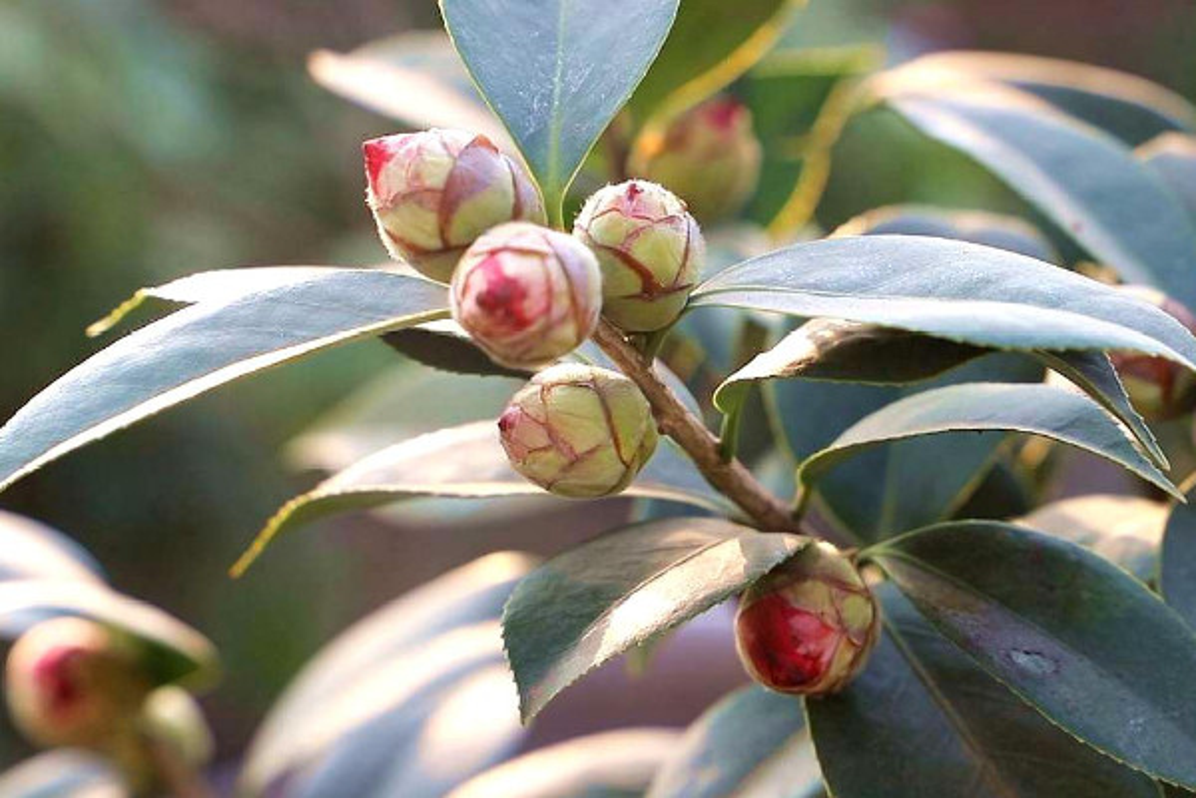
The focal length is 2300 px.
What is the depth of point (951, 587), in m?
0.277
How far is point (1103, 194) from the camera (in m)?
0.342
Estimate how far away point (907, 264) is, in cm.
24.6
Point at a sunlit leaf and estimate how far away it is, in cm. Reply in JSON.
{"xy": [626, 595], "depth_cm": 26.2}
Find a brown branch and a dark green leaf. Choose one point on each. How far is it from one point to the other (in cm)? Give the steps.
Brown branch: pixel (698, 437), depth: about 27.5 cm
Dark green leaf: pixel (461, 477), depth: about 29.6 cm
Gap across the image: about 3.0 cm
Depth gap = 29.6 - 27.5 = 2.1 cm
Distance = sqrt(gap across the image^2 + depth gap^2) = sqrt(3.0^2 + 2.1^2) = 3.7 cm
